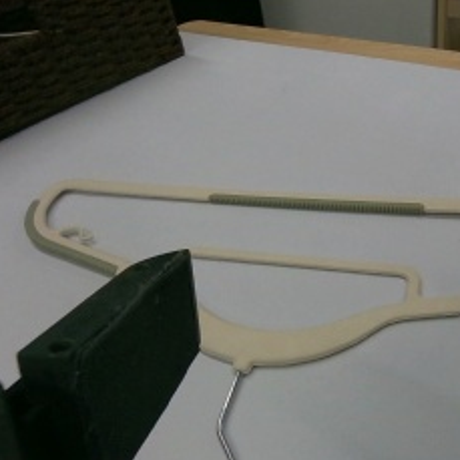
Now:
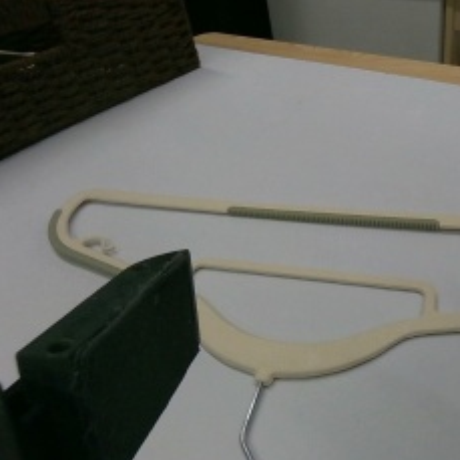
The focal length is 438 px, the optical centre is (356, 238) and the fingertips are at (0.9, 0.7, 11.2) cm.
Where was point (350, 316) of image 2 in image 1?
[332, 302]
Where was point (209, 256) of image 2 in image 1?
[190, 244]
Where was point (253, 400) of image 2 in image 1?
[231, 389]
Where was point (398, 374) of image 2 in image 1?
[380, 360]
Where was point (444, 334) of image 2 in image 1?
[428, 319]
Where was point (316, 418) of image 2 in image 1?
[295, 407]
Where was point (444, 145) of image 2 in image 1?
[432, 128]
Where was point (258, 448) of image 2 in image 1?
[235, 439]
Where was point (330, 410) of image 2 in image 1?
[310, 398]
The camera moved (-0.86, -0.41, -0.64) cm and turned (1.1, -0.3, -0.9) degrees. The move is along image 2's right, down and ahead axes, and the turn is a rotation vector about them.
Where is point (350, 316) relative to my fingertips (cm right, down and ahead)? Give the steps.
Same point in image 1: (332, 302)
Lens distortion: small
With the camera's turn undone = (332, 302) rotated by (-1.1, 0.3, 0.9) degrees = (333, 310)
Disparity in x = 333 - 350 = -17 px
Pixels from centre = 333 - 356 = -23 px
Depth = (focal length × move right - pixels from centre × move ahead) / disparity = (438 × (-0.86) - (-23) × (-0.64)) / (-17) = (-376.68 - 14.72) / (-17) = -391.4 / (-17) = 23.0 cm
Right of the camera = (x - centre x) × depth / focal length = (350 - 356) × 23.0 / 438 = -0.3 cm
Down from the camera = (y - centre y) × depth / focal length = (316 - 238) × 23.0 / 438 = 4.1 cm
From the fingertips = (right, down, depth) - fingertips = (-0.3, 4.1, 23.0) - (0.9, 0.7, 11.2) = (-1.2, 3.4, 11.8) cm
Between the fingers? no
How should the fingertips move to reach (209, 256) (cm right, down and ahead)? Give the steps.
Same point in image 1: (190, 244)
Lens distortion: small
With the camera's turn undone = (190, 244) rotated by (-1.1, 0.3, 0.9) degrees = (192, 250)
Disparity in x = 192 - 209 = -17 px
Pixels from centre = 192 - 356 = -164 px
Depth = (focal length × move right - pixels from centre × move ahead) / disparity = (438 × (-0.86) - (-164) × (-0.64)) / (-17) = (-376.68 - 104.96) / (-17) = -481.64 / (-17) = 28.3 cm
Right of the camera = (x - centre x) × depth / focal length = (209 - 356) × 28.3 / 438 = -9.5 cm
Down from the camera = (y - centre y) × depth / focal length = (256 - 238) × 28.3 / 438 = 1.2 cm
From the fingertips = (right, down, depth) - fingertips = (-9.5, 1.2, 28.3) - (0.9, 0.7, 11.2) = (-10.4, 0.5, 17.1) cm
Between the fingers? no
